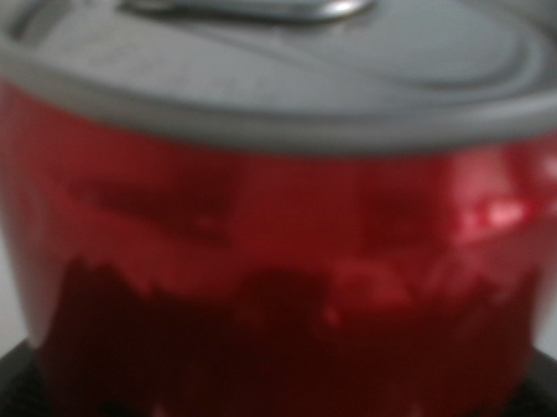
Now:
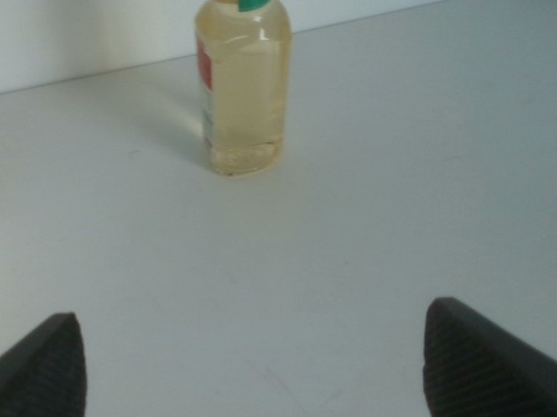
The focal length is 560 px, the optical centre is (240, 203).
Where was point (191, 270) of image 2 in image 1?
out of view
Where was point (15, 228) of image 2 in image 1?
out of view
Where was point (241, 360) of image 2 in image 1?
out of view
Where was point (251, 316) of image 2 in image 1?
out of view
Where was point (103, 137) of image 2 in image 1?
out of view
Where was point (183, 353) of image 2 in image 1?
out of view
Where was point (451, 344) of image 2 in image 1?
on the gripper
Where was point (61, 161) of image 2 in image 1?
out of view
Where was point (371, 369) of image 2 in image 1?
out of view
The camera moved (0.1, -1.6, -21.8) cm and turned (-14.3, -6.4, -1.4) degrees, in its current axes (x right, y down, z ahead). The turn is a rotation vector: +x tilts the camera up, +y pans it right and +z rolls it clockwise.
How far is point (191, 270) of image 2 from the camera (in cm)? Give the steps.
In image 1: out of view, so can't triangulate
Estimated depth ≈ 39.6 cm
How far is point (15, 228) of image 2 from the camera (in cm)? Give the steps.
In image 1: out of view, so can't triangulate
Estimated depth ≈ 42.6 cm
